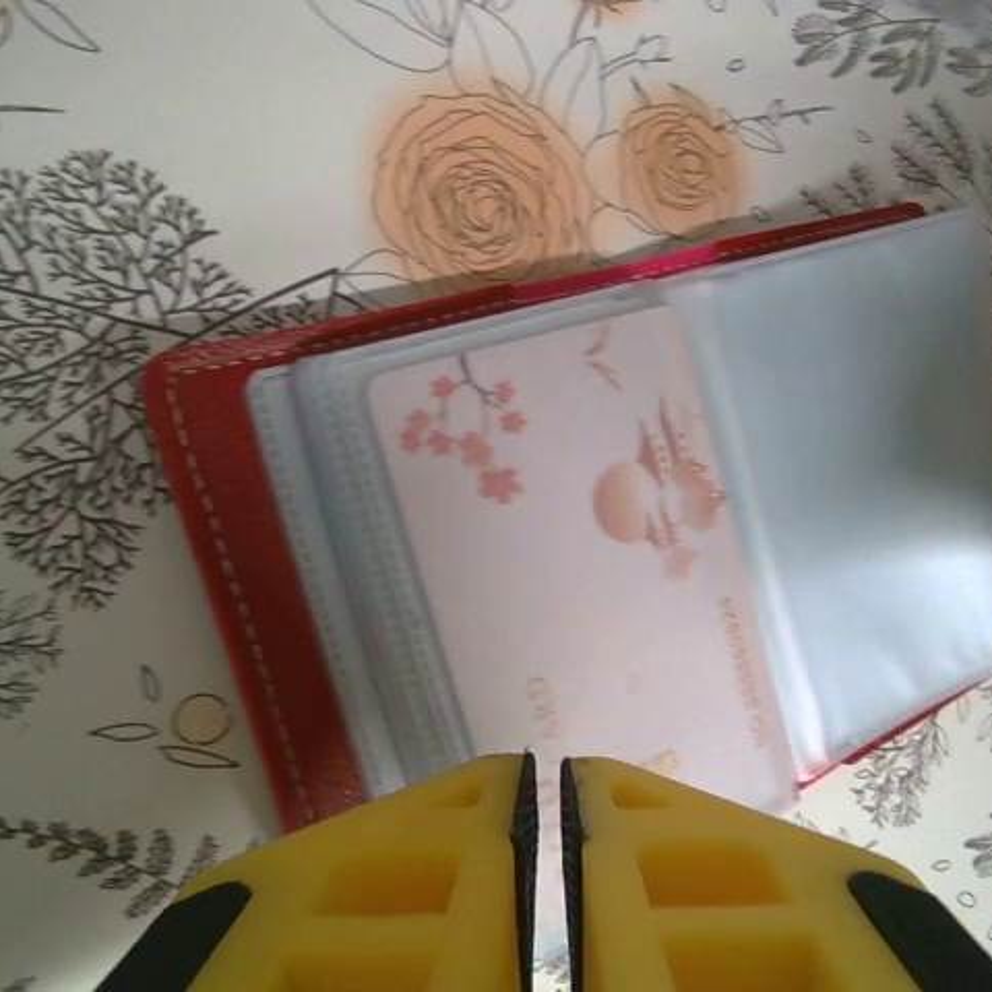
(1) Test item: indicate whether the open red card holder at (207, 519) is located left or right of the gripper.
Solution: left
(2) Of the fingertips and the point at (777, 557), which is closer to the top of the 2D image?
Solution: the point at (777, 557)
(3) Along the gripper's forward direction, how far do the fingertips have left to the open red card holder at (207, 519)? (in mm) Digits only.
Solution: 25
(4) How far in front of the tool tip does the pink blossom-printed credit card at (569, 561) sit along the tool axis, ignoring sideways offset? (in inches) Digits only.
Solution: 1.5
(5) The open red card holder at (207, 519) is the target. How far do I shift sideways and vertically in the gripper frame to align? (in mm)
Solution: 45 to the left; 23 up
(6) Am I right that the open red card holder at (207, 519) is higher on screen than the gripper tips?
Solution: yes
